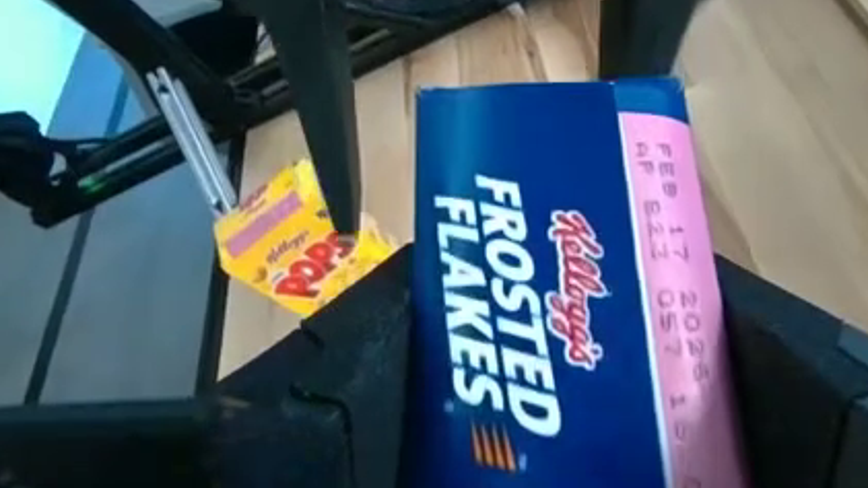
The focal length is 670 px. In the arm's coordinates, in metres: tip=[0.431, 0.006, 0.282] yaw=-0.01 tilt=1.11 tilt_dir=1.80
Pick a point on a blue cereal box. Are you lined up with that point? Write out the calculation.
Blue cereal box: at (572, 425)
Spot straight below the gripper: (564, 271)
Offset right in the picture ~ 0.005 m
Offset up in the picture ~ -0.031 m
Picture right, in the arm's axes = (cos(yaw), sin(yaw)) = (cos(-0.01), sin(-0.01)) = (1.000, -0.010)
Picture up, in the arm's axes = (-sin(yaw), cos(yaw)) = (0.010, 1.000)
Move = offset right * picture right + offset up * picture up = 0.005 * (1.000, -0.010) + (-0.031) * (0.010, 1.000) = (0.005, -0.031) m
New position = tip + move = (0.431, 0.006) + (0.005, -0.031) = (0.436, -0.025) m
Length of the move = sqrt(0.005**2 + (-0.031)**2) = 0.031 m
Lined up (within 0.02 m)? 0.031 >= 0.02, so no
